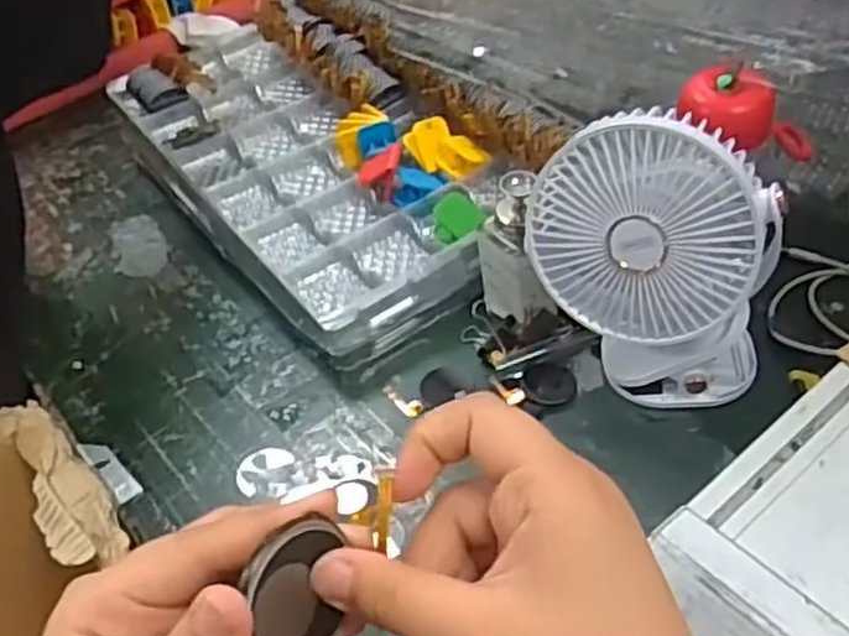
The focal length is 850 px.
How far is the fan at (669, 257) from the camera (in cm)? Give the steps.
Opposite edges: (656, 107), (656, 409)
Physical span ≈ 19.7 cm
Apparent span = 409 - 107 = 302 px
Distance from the camera = focal length × physical span / apparent span = 850 × 19.7 / 302 = 55.4 cm
